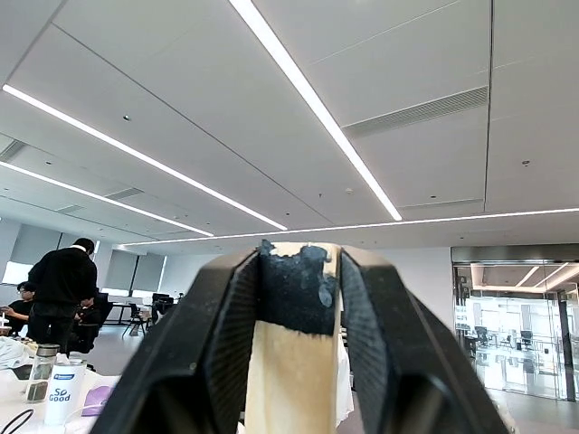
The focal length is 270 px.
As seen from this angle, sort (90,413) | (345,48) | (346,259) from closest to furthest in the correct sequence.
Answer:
(346,259) → (90,413) → (345,48)

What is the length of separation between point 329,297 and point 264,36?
210.0 centimetres

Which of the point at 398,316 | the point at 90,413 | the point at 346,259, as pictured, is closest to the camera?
the point at 398,316

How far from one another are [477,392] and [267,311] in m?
0.063

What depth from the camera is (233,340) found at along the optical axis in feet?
0.218

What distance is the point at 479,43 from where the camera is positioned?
161.3 cm

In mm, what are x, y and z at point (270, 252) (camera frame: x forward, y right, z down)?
(96, -9, 6)

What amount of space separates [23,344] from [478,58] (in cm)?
300.3

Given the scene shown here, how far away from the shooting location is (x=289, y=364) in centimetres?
9.2

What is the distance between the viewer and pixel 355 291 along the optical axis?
76mm

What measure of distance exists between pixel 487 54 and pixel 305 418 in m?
2.286

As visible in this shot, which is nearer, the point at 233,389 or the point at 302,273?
the point at 233,389

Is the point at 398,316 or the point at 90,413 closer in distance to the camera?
the point at 398,316

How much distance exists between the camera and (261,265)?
0.096m

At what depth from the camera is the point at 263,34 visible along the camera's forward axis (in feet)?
5.653

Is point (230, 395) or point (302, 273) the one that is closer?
point (230, 395)

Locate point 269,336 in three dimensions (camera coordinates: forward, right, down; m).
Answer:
(0.094, -0.009, 0.034)

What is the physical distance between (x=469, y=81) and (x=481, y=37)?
321mm

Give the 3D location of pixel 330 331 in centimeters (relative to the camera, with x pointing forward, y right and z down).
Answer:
(8.9, 1.1, 3.1)

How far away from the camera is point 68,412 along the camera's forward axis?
2.642 ft

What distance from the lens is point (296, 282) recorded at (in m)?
0.092

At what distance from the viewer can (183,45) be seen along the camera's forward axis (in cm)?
184.5

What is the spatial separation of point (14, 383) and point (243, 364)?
1.536m
